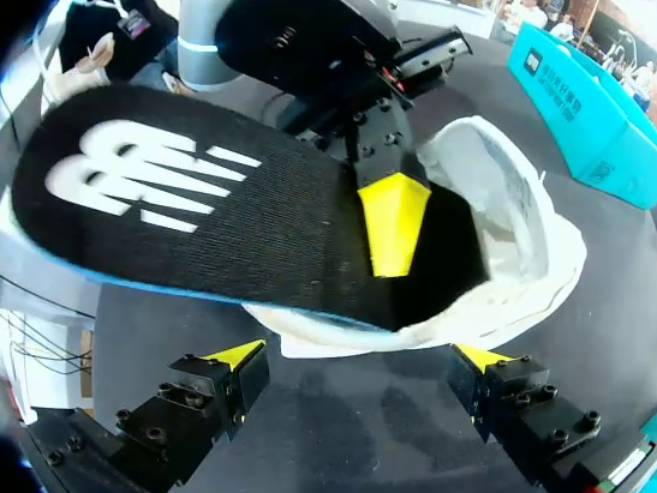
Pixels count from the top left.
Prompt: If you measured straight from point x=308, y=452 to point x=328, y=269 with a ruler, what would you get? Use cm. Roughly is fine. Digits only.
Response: 18

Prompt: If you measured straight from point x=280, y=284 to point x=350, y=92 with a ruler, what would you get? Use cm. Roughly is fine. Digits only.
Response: 9

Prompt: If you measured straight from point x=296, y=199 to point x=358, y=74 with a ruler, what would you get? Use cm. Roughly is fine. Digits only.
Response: 7

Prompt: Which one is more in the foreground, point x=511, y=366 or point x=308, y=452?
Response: point x=511, y=366

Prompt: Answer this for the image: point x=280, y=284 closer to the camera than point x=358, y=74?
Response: Yes.

